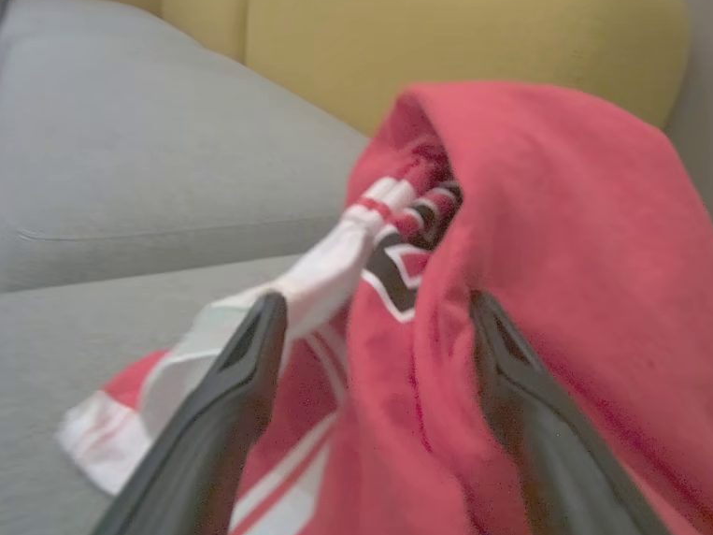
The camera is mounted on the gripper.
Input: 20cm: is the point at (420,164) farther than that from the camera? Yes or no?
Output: No.
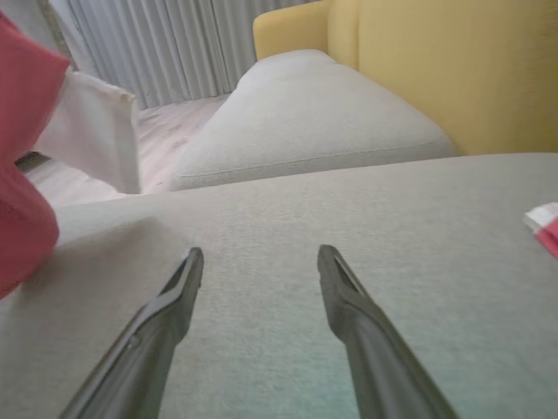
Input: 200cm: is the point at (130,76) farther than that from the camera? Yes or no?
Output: Yes.
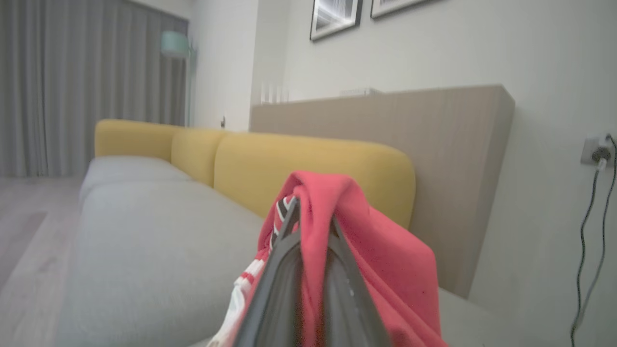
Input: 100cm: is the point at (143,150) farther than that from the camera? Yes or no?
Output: Yes.
